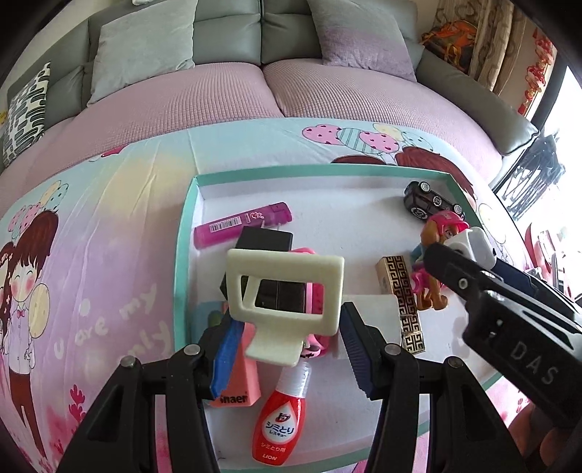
the black toy car seen at x=429, y=202 vs the salmon eraser seen at x=236, y=385 depth delta	76 millimeters
the black block seen at x=265, y=240 z-depth	153 millimeters
the pink-covered grey sofa seen at x=254, y=80 camera range	453 millimeters
sensor-to-gold patterned case seen at x=403, y=294 distance	150 millimeters
the red LION bottle seen at x=278, y=418 depth from viewpoint	105 millimeters
